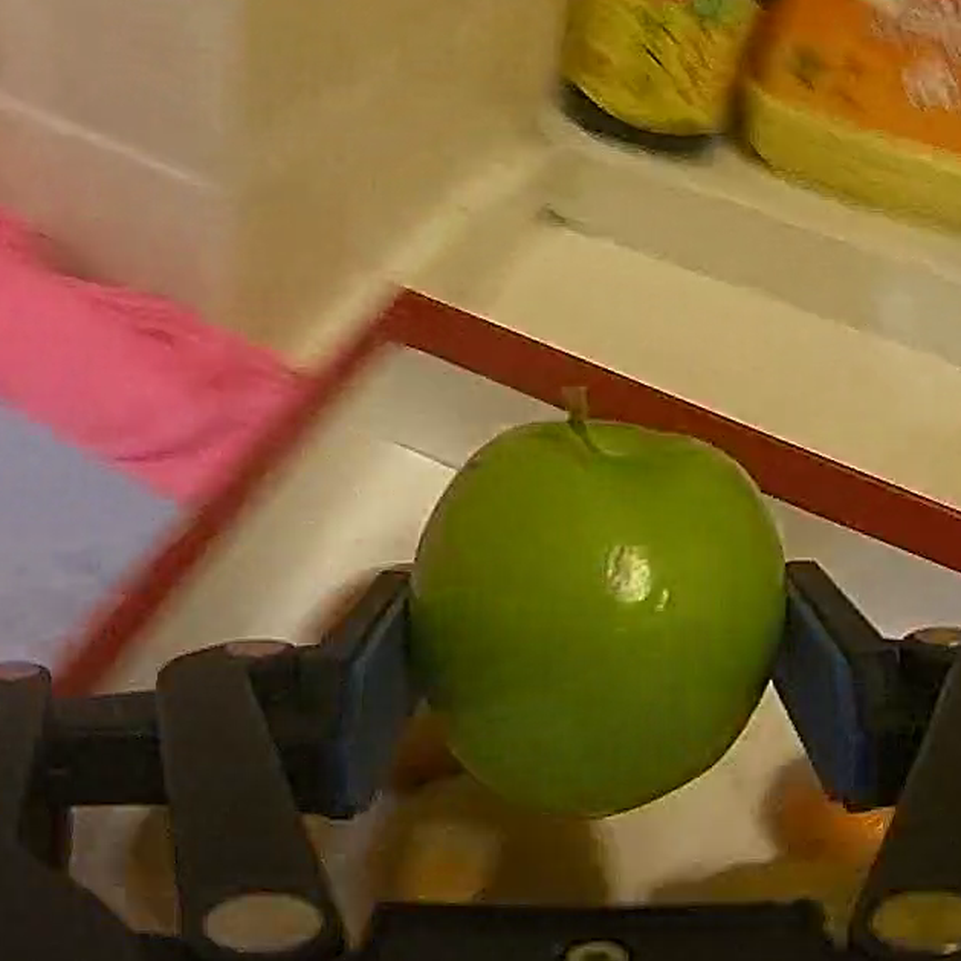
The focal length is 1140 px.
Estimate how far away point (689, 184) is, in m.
0.536
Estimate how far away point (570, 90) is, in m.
0.555
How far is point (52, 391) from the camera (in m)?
0.324
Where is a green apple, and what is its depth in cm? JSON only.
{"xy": [593, 570], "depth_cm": 12.0}
